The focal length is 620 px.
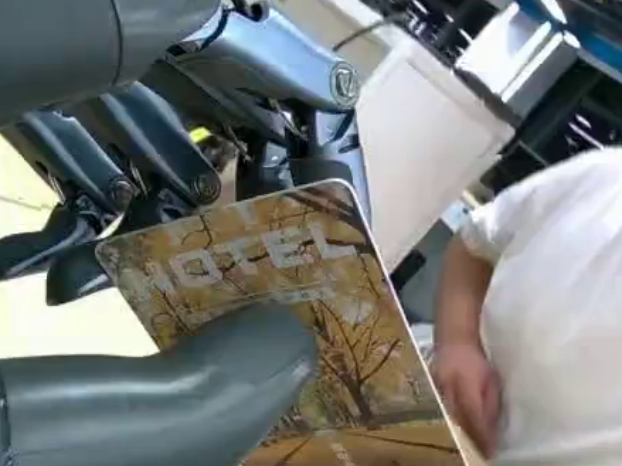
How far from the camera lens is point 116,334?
370 millimetres

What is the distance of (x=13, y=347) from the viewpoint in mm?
304

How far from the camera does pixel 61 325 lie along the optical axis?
13.47 inches

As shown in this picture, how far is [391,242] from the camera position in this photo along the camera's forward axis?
661mm
